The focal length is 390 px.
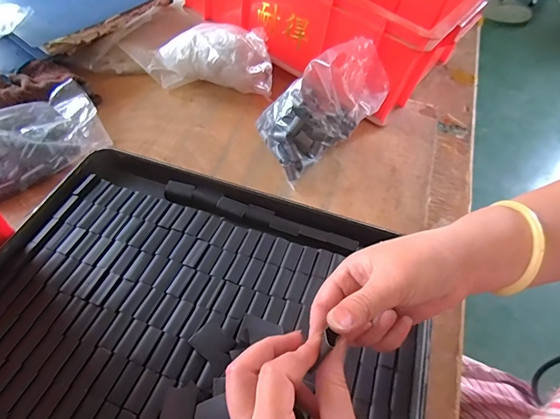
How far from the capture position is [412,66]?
1.551 ft

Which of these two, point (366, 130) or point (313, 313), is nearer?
point (313, 313)

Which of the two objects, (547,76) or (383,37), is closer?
(383,37)

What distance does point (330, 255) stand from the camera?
0.392 m

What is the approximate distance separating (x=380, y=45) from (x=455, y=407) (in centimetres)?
39.2

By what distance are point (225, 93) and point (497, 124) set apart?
159.5 cm

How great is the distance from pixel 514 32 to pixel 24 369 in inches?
112.37

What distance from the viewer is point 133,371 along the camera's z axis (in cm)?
30.9

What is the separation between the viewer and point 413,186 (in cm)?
48.0

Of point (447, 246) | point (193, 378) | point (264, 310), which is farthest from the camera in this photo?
point (264, 310)

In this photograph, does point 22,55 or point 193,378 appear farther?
point 22,55

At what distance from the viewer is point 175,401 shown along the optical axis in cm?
29.3

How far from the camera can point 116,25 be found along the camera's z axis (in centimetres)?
56.8

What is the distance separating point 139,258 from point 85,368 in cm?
10.3

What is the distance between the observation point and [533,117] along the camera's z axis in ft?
5.935

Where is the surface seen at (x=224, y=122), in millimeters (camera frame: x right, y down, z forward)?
(-75, -117, 524)

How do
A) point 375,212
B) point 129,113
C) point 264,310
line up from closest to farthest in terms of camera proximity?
point 264,310 → point 375,212 → point 129,113

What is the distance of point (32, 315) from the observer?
0.333 metres

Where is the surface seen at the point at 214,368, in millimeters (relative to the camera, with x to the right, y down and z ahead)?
(-52, 128, 312)

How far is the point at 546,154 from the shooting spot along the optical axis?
1.691 metres

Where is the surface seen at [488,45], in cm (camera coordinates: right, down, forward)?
(111.8, -88.1, 210.7)

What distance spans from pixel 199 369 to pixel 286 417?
12.4cm

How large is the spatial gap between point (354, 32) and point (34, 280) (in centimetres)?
44.1
